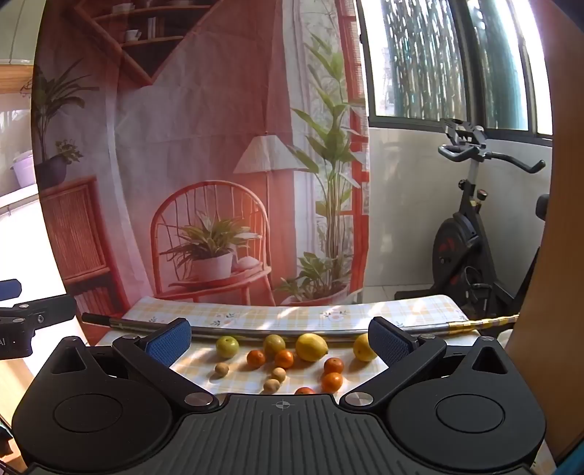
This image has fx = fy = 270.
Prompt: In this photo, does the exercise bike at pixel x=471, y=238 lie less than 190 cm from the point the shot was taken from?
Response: yes

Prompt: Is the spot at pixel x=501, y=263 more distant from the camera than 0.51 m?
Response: yes

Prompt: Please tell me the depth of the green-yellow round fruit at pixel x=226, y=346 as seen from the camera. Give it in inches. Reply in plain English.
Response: The camera sees the green-yellow round fruit at pixel x=226, y=346 at a depth of 20.3 in.

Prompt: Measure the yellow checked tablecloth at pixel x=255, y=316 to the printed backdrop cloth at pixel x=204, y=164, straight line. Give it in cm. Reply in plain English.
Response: The vector from the yellow checked tablecloth at pixel x=255, y=316 to the printed backdrop cloth at pixel x=204, y=164 has a length of 46.9 cm.

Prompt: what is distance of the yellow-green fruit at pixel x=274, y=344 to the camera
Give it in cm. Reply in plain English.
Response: In this image, the depth of the yellow-green fruit at pixel x=274, y=344 is roughly 51.3 cm.

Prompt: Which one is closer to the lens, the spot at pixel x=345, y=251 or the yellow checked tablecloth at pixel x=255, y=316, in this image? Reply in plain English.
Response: In the comparison between the spot at pixel x=345, y=251 and the yellow checked tablecloth at pixel x=255, y=316, the closer to the camera is the yellow checked tablecloth at pixel x=255, y=316.

